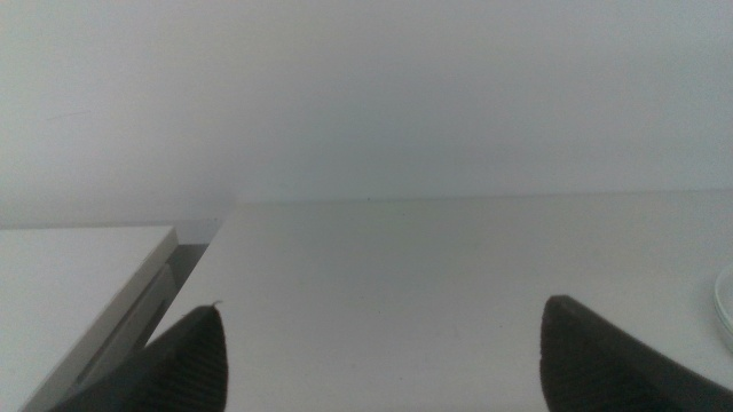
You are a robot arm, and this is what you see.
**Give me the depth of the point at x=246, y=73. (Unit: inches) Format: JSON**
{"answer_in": 23.5}

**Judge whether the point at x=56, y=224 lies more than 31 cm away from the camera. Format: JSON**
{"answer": true}

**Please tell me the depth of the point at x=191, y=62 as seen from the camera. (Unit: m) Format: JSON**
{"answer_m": 0.594}

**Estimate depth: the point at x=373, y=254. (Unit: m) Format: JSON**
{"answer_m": 0.539}

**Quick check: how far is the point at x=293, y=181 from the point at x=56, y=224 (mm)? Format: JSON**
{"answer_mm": 328}

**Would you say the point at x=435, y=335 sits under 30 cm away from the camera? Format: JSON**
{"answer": false}

